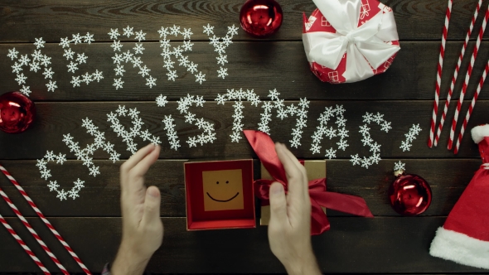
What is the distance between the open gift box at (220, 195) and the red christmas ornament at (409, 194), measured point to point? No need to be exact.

27 cm

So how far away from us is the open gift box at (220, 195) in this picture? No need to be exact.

70 cm

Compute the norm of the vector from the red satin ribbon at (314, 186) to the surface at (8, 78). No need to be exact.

47 cm

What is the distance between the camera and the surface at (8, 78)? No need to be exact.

73 cm

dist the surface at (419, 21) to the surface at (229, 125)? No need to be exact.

31 cm

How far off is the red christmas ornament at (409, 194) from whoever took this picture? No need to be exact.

70 cm

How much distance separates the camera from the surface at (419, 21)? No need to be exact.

71 cm

